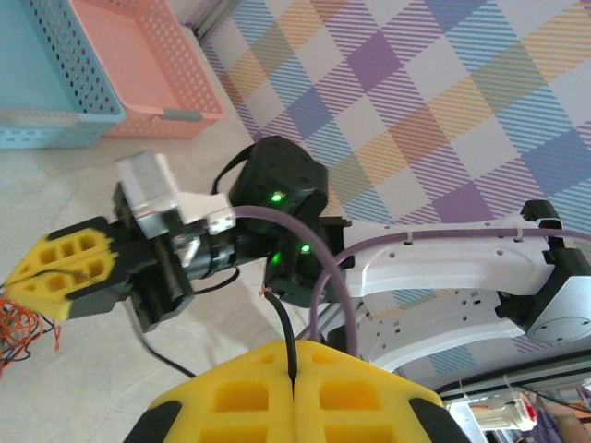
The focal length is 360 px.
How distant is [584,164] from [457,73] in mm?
266

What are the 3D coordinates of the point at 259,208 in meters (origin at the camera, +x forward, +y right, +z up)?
(0.255, -0.021, 0.010)

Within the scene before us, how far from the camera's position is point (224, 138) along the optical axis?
0.74 metres

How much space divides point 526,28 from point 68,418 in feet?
2.75

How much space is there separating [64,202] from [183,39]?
1.254 ft

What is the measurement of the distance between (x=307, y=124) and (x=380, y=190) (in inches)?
9.01

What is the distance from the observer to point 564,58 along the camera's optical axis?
0.59 meters

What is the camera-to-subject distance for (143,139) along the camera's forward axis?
575 millimetres

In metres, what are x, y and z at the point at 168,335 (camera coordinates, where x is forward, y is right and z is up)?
(0.456, -0.154, -0.142)

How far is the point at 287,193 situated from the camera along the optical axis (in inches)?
10.36

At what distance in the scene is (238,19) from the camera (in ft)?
2.83

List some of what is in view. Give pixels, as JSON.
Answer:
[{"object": "black cable", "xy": [287, 325]}]

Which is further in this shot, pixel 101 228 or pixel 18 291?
pixel 101 228

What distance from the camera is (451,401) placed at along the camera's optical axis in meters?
0.77

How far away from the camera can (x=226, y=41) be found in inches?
35.13

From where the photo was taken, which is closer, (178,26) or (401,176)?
(178,26)

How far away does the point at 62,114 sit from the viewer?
0.39 meters

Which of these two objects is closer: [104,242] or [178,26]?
[104,242]
